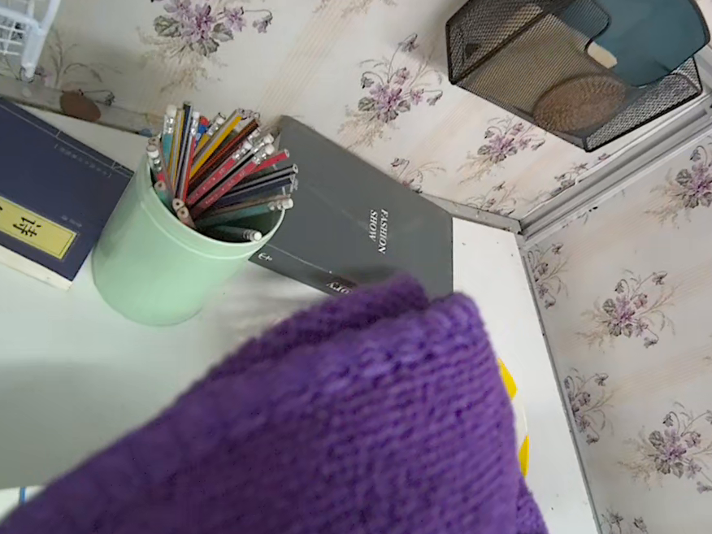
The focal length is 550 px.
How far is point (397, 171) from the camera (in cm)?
80.8
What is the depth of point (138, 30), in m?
0.505
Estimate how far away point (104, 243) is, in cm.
45.2
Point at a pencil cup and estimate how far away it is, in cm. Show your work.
Location: (157, 263)
Endpoints: (110, 219), (229, 277)
Span in the image = √((229 − 110)² + (277 − 219)²) = 132 px
Real span ≈ 10.2 cm
Depth = focal length × real span ÷ span in the image = 550 × 10.2 ÷ 132 = 42.5 cm
